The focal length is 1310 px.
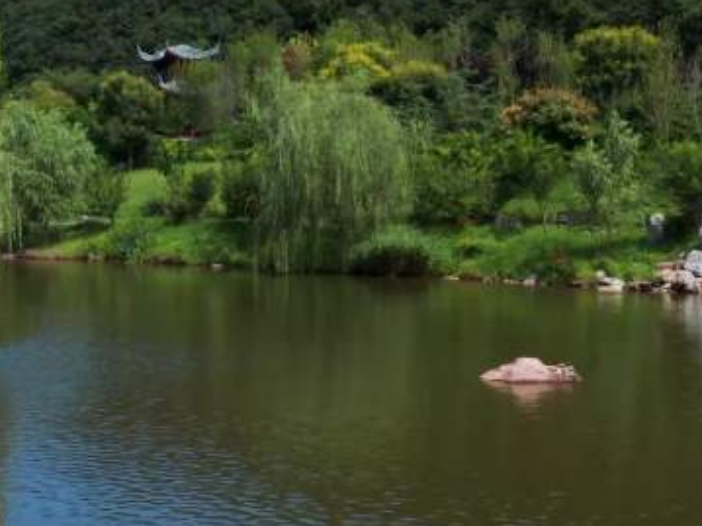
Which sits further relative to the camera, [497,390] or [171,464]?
[497,390]

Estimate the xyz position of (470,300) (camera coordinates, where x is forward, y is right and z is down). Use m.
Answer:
(34.13, 3.11, 0.97)

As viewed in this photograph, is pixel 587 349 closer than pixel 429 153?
Yes

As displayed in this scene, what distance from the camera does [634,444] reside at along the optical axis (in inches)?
667

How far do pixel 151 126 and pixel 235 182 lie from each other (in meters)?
17.8

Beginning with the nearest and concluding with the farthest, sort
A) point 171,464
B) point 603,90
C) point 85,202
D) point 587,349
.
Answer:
point 171,464 → point 587,349 → point 85,202 → point 603,90

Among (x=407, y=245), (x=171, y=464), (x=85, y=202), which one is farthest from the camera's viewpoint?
(x=85, y=202)

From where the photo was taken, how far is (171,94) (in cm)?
6675

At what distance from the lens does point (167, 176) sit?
49.6m

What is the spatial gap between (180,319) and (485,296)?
372 inches

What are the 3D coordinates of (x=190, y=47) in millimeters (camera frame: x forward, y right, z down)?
(76426, -9328, -12528)

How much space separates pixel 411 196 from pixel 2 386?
23132 millimetres

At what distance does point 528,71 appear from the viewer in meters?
64.3

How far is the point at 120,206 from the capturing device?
1958 inches

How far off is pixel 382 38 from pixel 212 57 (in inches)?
471

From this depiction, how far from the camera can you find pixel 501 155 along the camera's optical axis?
4381cm

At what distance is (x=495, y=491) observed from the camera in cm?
1468

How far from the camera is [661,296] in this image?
1399 inches

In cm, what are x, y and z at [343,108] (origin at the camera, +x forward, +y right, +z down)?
(4125, -24, -487)

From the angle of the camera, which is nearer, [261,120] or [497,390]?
[497,390]

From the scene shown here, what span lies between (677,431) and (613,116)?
27.9 meters

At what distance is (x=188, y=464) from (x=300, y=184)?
2506 cm

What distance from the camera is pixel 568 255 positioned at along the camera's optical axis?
1540 inches
